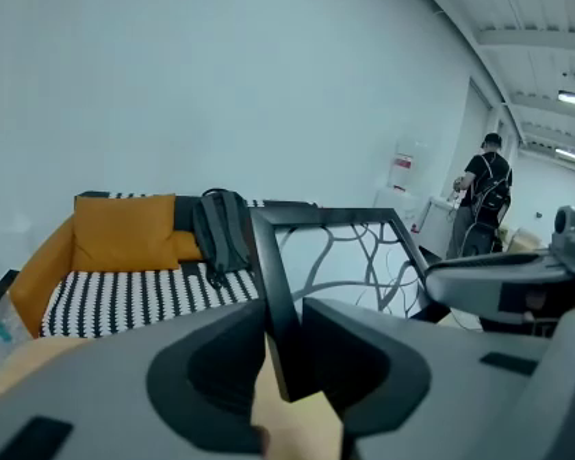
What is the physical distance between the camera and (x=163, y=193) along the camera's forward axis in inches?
40.65

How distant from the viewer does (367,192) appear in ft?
5.506

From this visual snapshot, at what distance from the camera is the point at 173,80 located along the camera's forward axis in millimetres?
780

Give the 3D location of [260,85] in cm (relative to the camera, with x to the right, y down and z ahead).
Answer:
(-14.6, -80.1, 96.8)

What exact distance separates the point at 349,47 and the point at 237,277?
1.592 metres

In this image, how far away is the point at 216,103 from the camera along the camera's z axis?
92.7cm

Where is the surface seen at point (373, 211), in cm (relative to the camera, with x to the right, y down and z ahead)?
(7.2, -1.4, 16.7)

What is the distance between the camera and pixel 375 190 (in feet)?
5.627

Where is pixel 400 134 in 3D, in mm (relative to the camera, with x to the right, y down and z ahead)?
(992, -796, 1543)

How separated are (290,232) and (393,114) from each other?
180.3 centimetres

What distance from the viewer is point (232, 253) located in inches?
40.25

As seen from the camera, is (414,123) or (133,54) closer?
(133,54)

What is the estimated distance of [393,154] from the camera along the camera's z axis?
5.267 feet

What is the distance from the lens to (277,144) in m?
1.179

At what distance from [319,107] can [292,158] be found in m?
0.379

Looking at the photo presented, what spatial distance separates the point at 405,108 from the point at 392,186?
69.3 centimetres

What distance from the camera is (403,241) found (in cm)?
16.2

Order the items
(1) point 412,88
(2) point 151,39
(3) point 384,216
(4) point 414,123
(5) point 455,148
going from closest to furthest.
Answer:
(3) point 384,216 < (2) point 151,39 < (1) point 412,88 < (4) point 414,123 < (5) point 455,148

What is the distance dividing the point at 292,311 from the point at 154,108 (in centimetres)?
116.3

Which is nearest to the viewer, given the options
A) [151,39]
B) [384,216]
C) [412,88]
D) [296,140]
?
[384,216]

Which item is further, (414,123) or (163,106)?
(414,123)

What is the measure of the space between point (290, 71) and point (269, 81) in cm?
15.4

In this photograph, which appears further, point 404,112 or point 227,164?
point 404,112
